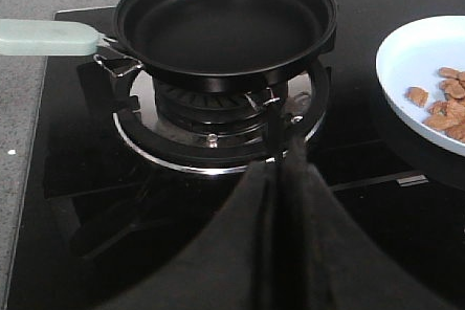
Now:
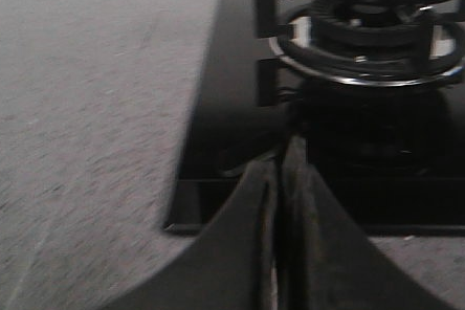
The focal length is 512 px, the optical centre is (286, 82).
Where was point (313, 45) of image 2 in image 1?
[160, 117]
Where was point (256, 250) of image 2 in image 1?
on the gripper
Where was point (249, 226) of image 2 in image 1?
on the gripper
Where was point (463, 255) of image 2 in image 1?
out of view
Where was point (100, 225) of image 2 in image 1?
out of view
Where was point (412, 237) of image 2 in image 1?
out of view
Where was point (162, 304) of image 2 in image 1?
on the gripper
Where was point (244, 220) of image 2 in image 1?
on the gripper
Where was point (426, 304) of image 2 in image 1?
on the gripper
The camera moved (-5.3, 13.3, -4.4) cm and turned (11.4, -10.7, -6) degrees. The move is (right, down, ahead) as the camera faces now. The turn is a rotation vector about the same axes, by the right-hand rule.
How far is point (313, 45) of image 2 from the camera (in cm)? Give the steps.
Same point in image 1: (160, 117)
Lens distortion: small
With the camera's turn undone = (160, 117) rotated by (-11.4, 10.7, 6) degrees = (248, 211)
Parallax in y = 211 − 45 = 166 px
Pixels from centre = 211 − 82 = 129 px
Depth = (focal length × move down − pixels from centre × move ahead) ÷ parallax = (512 × 13.3 − 129 × (-4.4)) ÷ 166 = (6809.6 − (-567.6)) ÷ 166 = 7377.2 ÷ 166 = 44.4 cm
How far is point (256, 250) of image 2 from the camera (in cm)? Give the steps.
Same point in image 1: it moves with the camera, so can't triangulate
Estimated depth ≈ 8.1 cm
